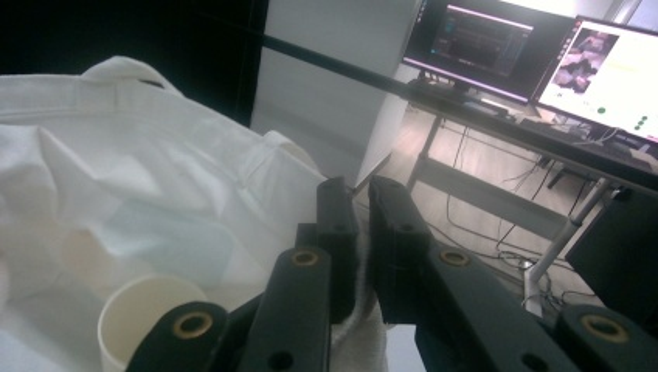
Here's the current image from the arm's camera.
Pick the nearer of point (581, 45) and point (582, 219). Answer: point (581, 45)
Compared with point (425, 61), is point (390, 87) farther from the camera? (Y/N) Answer: N
Determine the distance from point (425, 61) to point (588, 27). (Unit: meters) Leave out the unit. Answer: 0.555
